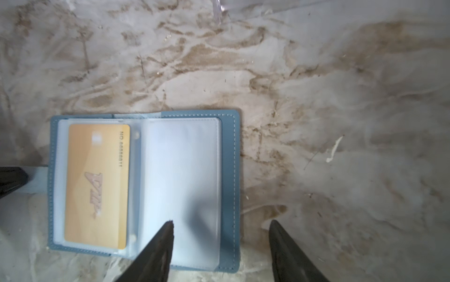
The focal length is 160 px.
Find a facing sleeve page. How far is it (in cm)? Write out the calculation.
Position in the image: (180, 175)
Edges: (141, 191), (220, 194)
Apparent size = √((220 − 141)² + (194 − 191)²) = 79 px
Real size ≈ 5.8 cm
Depth = focal length × real size ÷ apparent size = 160 × 5.8 ÷ 79 = 11.7 cm
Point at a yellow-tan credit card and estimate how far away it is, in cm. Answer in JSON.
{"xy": [97, 186], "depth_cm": 12.0}
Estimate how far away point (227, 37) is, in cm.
11.7
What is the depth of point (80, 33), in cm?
13.8
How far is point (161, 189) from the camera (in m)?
0.112
